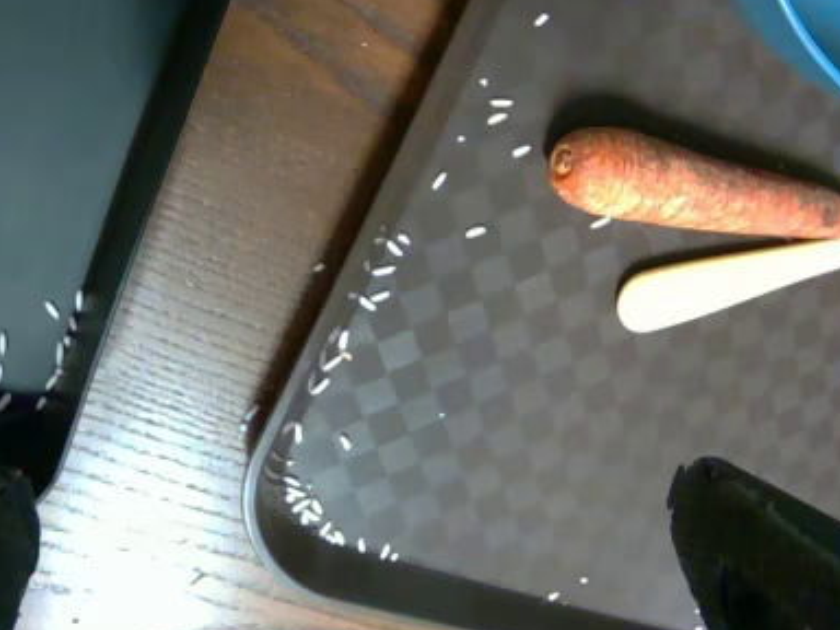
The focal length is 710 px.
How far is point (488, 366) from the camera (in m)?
0.243
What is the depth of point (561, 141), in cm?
21.3
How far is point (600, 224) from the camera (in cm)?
23.7
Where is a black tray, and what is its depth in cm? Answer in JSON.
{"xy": [526, 414], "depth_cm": 25.2}
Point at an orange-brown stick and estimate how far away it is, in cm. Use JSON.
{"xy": [628, 178], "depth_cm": 20.3}
